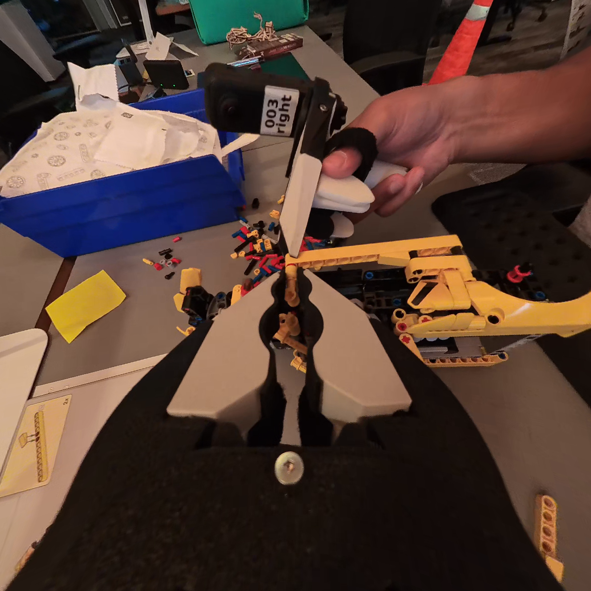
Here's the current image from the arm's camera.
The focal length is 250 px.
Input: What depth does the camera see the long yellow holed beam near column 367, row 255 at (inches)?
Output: about 6 in
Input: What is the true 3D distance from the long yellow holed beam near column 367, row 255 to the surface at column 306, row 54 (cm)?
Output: about 91 cm
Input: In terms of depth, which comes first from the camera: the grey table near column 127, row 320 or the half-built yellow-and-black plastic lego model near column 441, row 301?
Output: the half-built yellow-and-black plastic lego model
